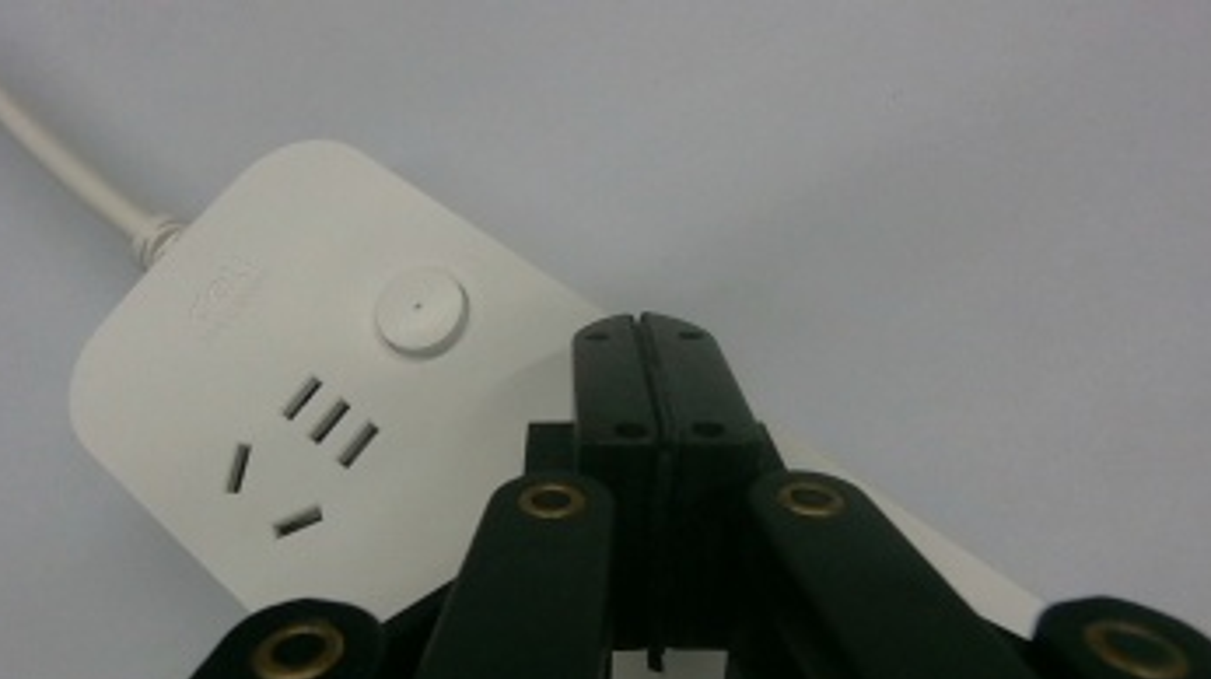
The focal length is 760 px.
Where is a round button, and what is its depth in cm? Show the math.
Location: (421, 302)
Edges: (401, 352), (442, 270)
Apparent span = sqrt((442 - 401)**2 + (352 - 270)**2) = 92 px
Actual span ~ 1.5 cm
Depth = focal length * actual span / apparent span = 760 * 1.5 / 92 = 12.4 cm
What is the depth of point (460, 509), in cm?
11.0
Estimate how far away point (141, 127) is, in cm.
18.2
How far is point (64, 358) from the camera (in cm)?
16.4
